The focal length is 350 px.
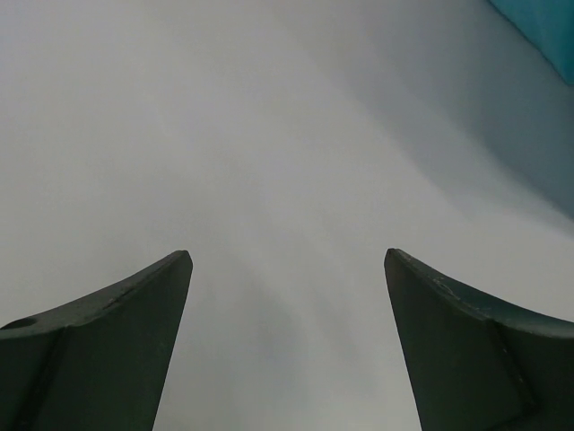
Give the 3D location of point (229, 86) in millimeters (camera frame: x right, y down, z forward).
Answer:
(-55, -118, 314)

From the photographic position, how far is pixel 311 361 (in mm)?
233

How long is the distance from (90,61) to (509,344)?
0.395m

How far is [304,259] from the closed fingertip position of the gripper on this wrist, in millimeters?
109

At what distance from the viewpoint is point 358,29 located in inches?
13.03

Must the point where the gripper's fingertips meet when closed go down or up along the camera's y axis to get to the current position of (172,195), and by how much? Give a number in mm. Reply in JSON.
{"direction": "up", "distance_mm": 36}

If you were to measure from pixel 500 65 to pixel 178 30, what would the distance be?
0.302m

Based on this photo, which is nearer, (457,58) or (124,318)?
(124,318)

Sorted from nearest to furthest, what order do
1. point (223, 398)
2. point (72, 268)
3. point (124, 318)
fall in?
1. point (124, 318)
2. point (223, 398)
3. point (72, 268)

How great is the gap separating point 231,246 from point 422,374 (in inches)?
6.99

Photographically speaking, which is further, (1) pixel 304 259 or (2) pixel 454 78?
(2) pixel 454 78

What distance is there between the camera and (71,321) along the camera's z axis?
7.7cm

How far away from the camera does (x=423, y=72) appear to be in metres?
0.310

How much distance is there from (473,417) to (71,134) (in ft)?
1.135

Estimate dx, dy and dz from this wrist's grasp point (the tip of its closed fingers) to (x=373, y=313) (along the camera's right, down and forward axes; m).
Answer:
(0.059, 0.048, 0.092)

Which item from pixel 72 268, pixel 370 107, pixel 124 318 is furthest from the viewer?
pixel 370 107

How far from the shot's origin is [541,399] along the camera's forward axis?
6.2 centimetres

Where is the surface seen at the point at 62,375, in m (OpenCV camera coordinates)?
(-0.044, 0.030, 0.067)

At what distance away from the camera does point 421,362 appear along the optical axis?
0.362ft

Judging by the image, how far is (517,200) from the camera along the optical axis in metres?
0.266

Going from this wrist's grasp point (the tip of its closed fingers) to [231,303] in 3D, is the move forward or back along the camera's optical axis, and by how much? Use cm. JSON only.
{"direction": "forward", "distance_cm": 9.9}

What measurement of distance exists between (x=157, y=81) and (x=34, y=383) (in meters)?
0.312

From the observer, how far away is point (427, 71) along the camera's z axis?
0.310m

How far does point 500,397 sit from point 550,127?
29.7 cm

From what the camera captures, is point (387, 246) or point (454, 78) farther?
point (454, 78)

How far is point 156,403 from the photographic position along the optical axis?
11.4cm

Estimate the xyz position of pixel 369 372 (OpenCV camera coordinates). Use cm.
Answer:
(5.2, 10.1, 22.9)
